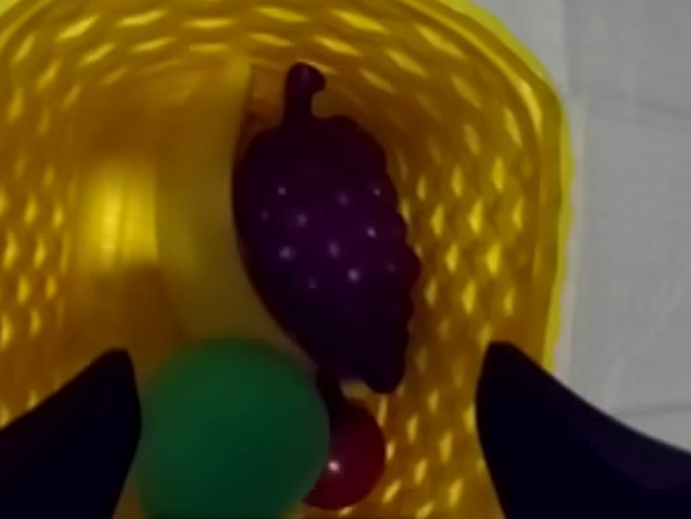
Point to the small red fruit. (353,453)
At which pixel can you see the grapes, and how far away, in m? (329,243), 0.22 meters
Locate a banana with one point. (190,235)
